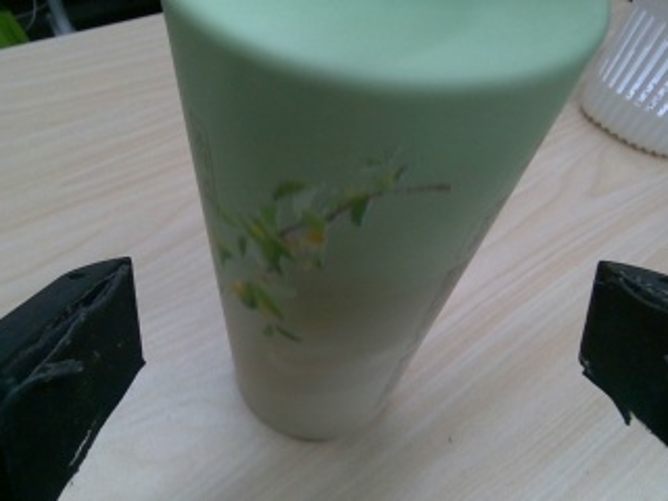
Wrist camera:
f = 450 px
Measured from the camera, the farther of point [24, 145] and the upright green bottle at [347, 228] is point [24, 145].
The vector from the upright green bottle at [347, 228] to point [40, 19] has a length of 1861 millimeters.
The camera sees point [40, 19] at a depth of 1469 millimeters.
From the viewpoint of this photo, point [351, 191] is 77 millimeters away.
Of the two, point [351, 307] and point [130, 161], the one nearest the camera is point [351, 307].
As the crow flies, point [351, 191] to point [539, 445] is 193 millimeters.
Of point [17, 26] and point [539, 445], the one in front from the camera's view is point [539, 445].
